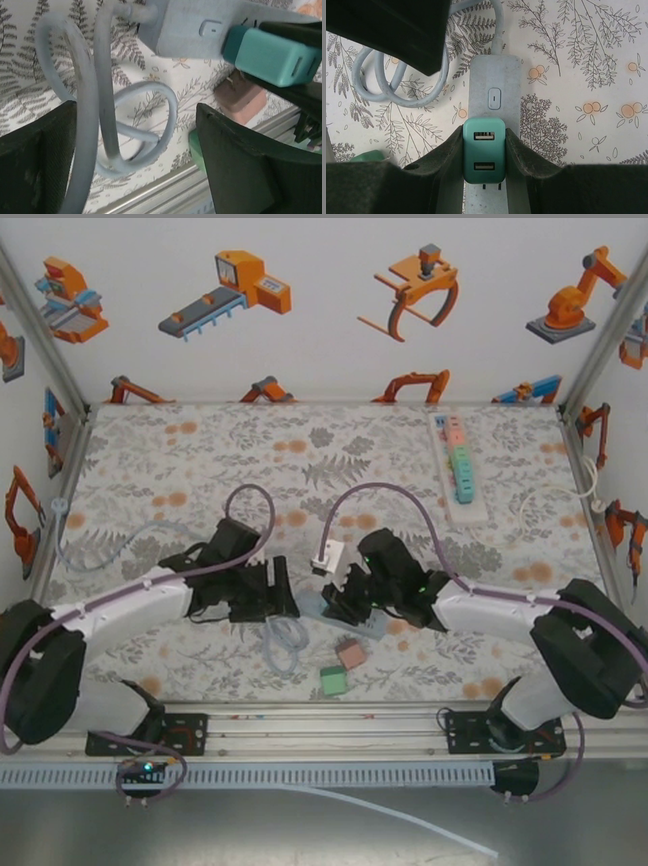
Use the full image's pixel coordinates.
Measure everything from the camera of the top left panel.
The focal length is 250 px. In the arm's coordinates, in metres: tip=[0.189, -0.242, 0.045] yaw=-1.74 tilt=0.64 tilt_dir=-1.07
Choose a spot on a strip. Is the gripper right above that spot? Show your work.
Strip: at (188, 26)
Where the gripper would land: (110, 80)
Error right in the picture ≈ 0.041 m
Error up in the picture ≈ 0.041 m
Picture right, in the arm's axes = (cos(yaw), sin(yaw)) = (cos(-1.74), sin(-1.74)) = (-0.168, -0.986)
Picture up, in the arm's axes = (-sin(yaw), cos(yaw)) = (0.986, -0.168)
Move = error right * picture right + error up * picture up = 0.041 * (-0.168, -0.986) + 0.041 * (0.986, -0.168) = (0.034, -0.047) m
New position = tip + move = (0.189, -0.242) + (0.034, -0.047) = (0.223, -0.289) m
Distance to move = sqrt(0.034^2 + (-0.047)^2) = 0.058 m
Lined up (within 0.02 m)? 0.058 >= 0.02, so no
